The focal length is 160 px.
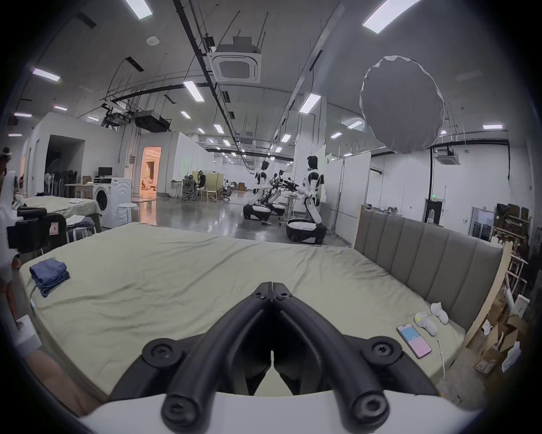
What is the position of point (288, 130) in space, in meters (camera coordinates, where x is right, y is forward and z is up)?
(0.860, 7.262, 4.336)

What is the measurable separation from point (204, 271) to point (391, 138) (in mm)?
1647

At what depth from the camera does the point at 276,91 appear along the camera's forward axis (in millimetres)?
5831

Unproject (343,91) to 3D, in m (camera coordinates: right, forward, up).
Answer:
(2.877, 4.698, 5.001)

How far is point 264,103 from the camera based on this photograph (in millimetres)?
6290

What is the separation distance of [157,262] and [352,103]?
825.1cm

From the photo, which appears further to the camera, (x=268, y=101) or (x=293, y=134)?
(x=293, y=134)

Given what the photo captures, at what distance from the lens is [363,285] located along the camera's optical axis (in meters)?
0.666

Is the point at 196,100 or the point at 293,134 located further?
the point at 293,134

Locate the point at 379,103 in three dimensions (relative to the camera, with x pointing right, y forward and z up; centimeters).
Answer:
(92.5, 93.2, 96.8)

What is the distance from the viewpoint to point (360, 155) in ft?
8.686

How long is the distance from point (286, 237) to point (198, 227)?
68.78 inches

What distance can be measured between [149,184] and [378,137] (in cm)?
884.9

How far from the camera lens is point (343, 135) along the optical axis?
828.7 cm

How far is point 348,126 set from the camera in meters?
6.810

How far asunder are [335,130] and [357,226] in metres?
8.828

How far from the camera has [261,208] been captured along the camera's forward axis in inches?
164.06

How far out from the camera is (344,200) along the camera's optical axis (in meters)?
3.244

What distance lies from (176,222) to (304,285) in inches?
129.51

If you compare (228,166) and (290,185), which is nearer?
(290,185)

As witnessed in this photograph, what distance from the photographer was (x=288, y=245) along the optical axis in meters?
1.186

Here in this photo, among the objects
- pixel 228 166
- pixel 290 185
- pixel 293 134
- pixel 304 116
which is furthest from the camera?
pixel 228 166

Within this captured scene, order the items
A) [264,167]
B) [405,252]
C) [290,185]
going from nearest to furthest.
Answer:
[405,252]
[290,185]
[264,167]
